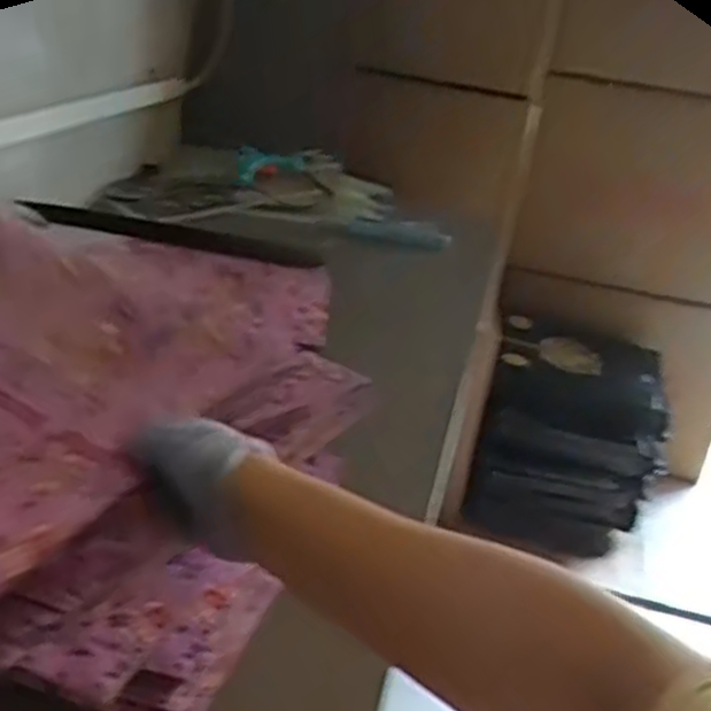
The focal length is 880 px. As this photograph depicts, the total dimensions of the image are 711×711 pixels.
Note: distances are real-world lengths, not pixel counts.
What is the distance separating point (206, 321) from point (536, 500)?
131.6 centimetres

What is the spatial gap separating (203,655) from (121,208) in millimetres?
878

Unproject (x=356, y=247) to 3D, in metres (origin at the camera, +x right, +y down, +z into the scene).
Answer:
(0.002, -0.160, 1.296)

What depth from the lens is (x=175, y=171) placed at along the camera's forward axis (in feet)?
4.655

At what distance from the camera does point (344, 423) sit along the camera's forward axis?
65.7cm

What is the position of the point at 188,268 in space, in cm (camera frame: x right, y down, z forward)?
(-19.0, -10.0, 99.5)

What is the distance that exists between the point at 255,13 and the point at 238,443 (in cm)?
110.6

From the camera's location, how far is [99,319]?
0.620 meters

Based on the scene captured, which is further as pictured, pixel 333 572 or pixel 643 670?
pixel 333 572

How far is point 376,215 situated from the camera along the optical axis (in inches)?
54.30

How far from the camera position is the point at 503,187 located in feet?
4.920

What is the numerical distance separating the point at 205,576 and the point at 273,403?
0.139m

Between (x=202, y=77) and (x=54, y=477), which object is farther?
(x=202, y=77)

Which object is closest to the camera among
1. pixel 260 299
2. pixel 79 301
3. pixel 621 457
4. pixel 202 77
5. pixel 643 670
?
pixel 643 670

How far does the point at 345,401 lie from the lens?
2.220 feet

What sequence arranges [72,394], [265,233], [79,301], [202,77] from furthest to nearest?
[202,77] > [265,233] > [79,301] > [72,394]

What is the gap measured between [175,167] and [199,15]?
260 mm

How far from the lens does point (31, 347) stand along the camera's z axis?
1.987 ft

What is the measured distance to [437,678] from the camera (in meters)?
0.433

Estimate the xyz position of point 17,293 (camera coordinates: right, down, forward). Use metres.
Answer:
(-0.249, -0.046, 0.639)

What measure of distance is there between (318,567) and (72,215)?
713 millimetres

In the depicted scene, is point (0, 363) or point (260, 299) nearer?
point (0, 363)

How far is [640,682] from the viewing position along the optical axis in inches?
15.16
